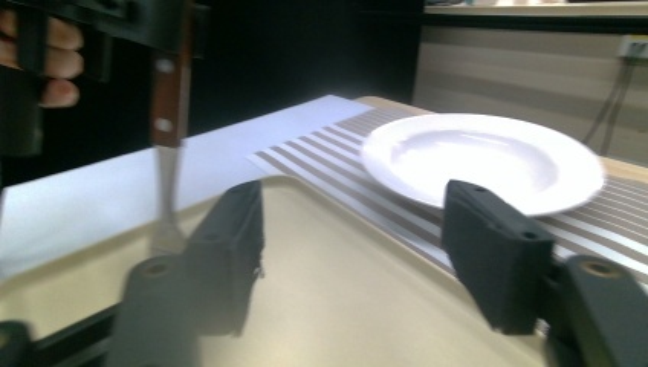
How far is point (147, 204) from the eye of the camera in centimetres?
34.3

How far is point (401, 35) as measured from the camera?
1.179 m

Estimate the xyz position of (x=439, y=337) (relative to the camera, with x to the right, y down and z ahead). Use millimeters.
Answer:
(67, 90, 192)

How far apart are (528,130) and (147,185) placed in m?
0.428

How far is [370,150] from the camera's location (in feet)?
1.136

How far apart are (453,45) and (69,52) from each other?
1550 mm

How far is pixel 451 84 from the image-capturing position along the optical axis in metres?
1.539

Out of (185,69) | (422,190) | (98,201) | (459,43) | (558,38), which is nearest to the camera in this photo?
(185,69)

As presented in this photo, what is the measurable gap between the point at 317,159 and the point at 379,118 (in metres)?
0.157

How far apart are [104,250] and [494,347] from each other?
29.3 cm

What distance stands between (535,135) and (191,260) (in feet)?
1.259

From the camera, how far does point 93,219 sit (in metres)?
0.326

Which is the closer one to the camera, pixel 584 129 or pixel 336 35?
pixel 336 35

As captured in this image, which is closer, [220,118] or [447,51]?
[220,118]

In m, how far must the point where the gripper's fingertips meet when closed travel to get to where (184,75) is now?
0.092

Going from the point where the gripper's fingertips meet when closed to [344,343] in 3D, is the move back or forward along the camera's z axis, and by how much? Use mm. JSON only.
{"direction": "forward", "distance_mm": 82}

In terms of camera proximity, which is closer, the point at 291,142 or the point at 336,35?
the point at 291,142

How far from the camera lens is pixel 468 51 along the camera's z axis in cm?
142.6

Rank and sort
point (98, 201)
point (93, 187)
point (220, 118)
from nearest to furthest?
point (98, 201) < point (93, 187) < point (220, 118)

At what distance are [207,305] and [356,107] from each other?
51.6cm

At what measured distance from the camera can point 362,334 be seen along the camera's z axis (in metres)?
0.198

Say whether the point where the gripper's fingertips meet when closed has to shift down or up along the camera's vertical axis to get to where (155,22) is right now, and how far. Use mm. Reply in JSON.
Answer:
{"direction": "up", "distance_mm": 71}

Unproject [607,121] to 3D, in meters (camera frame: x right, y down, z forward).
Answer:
(0.998, -0.216, 1.158)

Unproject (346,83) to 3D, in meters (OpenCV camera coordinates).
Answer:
(0.070, -0.307, 1.024)

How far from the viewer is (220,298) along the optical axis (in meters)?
0.072

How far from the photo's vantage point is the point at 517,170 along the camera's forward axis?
33.5 centimetres

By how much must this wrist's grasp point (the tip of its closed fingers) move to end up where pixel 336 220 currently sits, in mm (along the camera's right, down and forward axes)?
(3, 27, 181)
